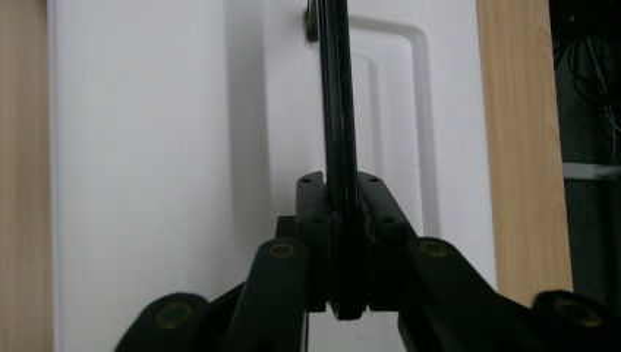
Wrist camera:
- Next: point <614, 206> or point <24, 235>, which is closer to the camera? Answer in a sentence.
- Point <24, 235> is closer.
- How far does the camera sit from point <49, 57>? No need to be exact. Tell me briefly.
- About 0.2 m.
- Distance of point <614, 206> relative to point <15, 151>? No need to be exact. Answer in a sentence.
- I'd say 1.9 m.
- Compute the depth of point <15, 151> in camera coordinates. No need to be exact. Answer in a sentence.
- The depth is 0.2 m.
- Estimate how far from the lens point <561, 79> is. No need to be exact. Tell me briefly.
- Depth: 1.3 m.
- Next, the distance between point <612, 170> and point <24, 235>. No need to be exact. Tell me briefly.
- Just about 1.7 m.
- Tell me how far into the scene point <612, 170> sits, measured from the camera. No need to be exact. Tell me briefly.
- 1.3 m or so.
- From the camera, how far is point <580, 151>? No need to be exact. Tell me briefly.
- Roughly 1.3 m.
